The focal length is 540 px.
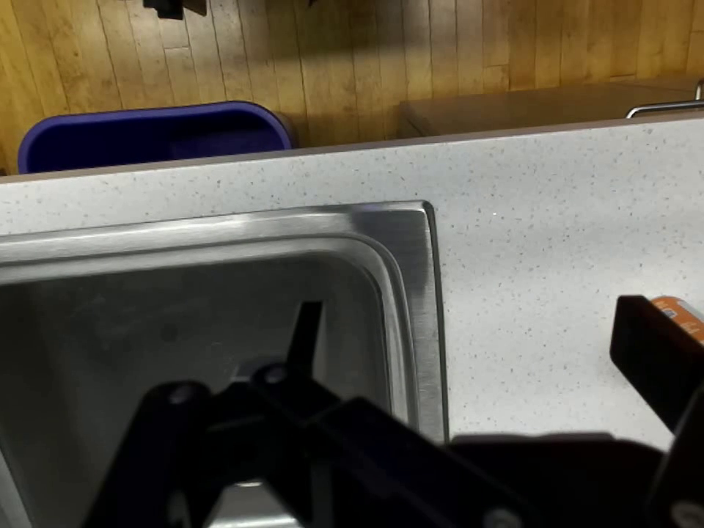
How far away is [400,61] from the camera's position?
1296 mm

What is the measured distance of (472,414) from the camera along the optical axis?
49.5 cm

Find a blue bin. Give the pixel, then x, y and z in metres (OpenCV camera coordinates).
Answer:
(246, 111), at (-0.159, -0.233, 0.824)

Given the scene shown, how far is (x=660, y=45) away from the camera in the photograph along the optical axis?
4.221 ft

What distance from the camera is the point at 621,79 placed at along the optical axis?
1312 millimetres

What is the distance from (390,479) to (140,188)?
15.37 inches

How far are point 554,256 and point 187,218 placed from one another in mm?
301

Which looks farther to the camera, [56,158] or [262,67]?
[262,67]

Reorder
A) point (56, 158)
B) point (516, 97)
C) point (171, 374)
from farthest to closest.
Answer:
point (516, 97), point (56, 158), point (171, 374)

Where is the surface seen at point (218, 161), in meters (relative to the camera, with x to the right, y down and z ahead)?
(-0.103, -0.079, 0.421)

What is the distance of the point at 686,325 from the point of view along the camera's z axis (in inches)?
17.09

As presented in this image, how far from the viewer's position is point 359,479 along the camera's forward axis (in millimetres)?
86

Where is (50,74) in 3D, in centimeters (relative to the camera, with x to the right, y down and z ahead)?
(-72.4, -45.6, 131.8)

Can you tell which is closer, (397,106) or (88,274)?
(88,274)

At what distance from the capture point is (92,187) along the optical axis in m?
0.419

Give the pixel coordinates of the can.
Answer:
(701, 327)

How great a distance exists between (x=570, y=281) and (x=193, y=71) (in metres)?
1.134

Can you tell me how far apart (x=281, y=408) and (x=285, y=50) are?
4.294 feet

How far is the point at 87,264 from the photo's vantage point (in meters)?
0.446
